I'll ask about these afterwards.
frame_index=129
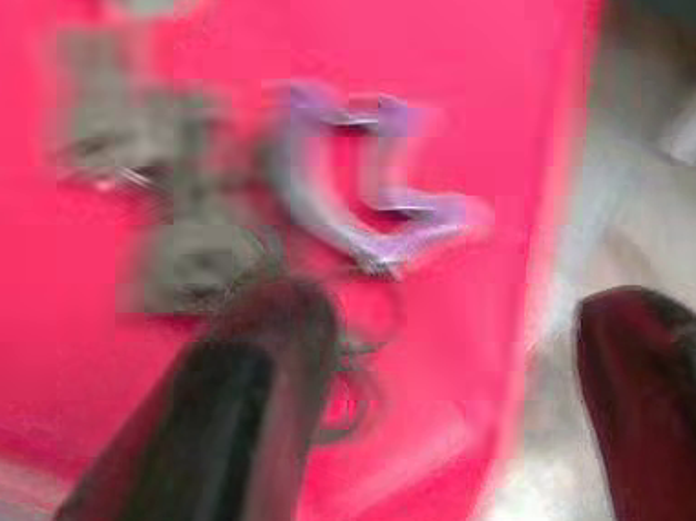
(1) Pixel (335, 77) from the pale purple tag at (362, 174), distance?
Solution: 29 millimetres
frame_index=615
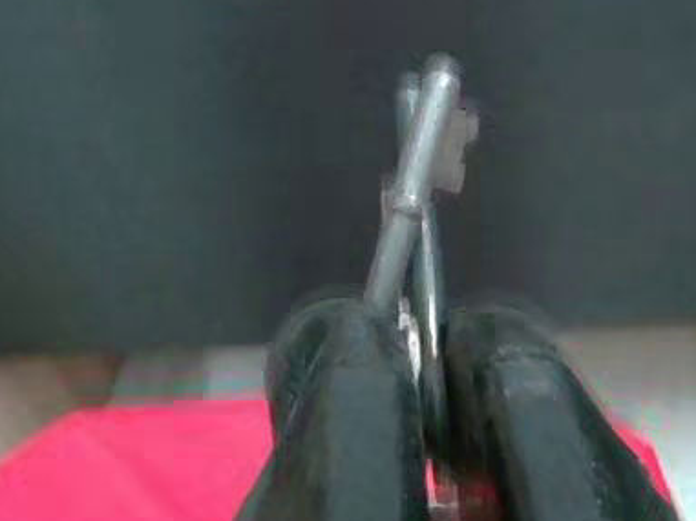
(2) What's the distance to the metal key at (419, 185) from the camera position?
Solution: 96 millimetres
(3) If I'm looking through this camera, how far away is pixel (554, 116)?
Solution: 446 millimetres
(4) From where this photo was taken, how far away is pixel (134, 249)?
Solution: 548 millimetres
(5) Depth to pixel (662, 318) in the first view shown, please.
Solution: 78 millimetres
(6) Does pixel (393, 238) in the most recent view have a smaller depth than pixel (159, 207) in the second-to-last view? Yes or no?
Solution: yes
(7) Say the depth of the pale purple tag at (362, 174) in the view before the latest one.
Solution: 181 millimetres
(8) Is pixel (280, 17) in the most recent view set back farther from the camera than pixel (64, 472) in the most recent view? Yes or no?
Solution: yes
